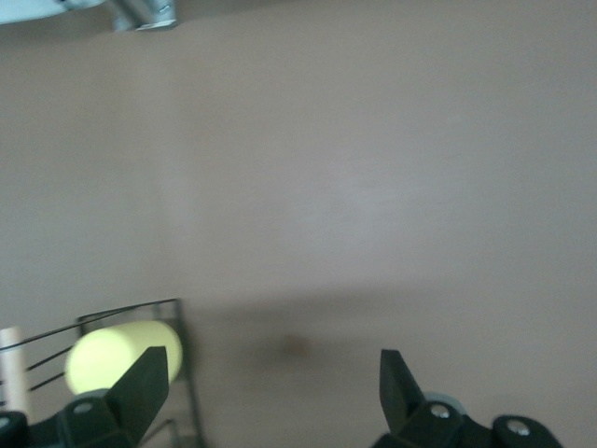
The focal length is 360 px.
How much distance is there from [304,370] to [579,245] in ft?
1.13

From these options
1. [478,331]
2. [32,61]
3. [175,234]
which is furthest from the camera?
[32,61]

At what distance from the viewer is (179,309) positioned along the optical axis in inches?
17.44

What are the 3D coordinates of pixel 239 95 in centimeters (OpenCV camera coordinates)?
(-7.7, -16.2, 45.0)

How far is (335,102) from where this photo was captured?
43.8 cm

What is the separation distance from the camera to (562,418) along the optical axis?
0.40 meters

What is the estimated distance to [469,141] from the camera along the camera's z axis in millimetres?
420

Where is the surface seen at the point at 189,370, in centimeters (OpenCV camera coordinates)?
(-13.5, 17.6, 43.8)

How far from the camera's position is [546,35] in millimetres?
417

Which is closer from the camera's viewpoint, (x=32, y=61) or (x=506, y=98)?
(x=506, y=98)

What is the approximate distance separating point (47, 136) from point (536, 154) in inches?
24.04

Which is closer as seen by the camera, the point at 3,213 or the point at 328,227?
the point at 328,227

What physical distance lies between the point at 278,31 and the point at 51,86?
0.31 metres

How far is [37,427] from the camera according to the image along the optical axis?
0.10m

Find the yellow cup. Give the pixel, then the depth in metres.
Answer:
(107, 357), 0.304 metres

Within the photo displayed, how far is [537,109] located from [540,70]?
1.83 inches

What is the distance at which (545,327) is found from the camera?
0.40m

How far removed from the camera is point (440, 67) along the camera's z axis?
42.7 centimetres
